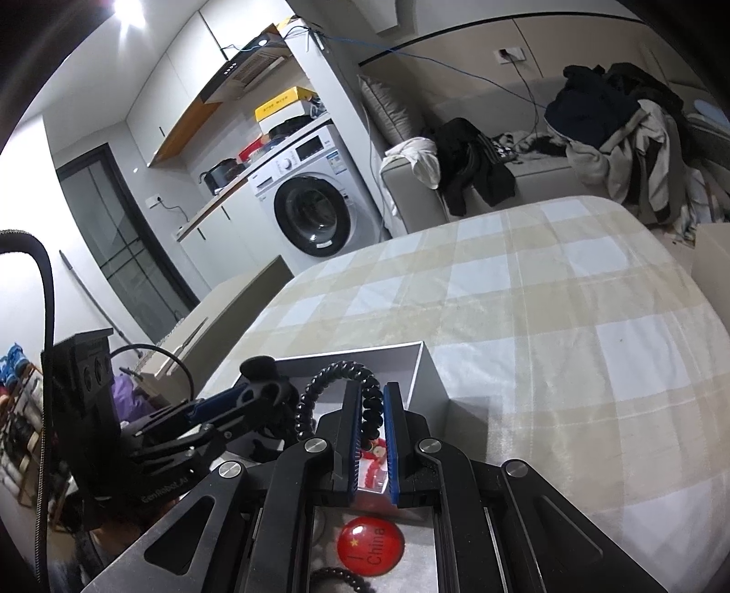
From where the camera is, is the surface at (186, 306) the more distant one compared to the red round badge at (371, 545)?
Yep.
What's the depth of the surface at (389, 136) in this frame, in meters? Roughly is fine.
1.14 m.
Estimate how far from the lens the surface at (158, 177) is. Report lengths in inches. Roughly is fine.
67 in.
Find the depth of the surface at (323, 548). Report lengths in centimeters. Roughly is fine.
14 cm.
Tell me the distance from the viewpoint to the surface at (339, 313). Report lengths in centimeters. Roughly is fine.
39 cm.
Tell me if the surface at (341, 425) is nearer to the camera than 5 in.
Yep.
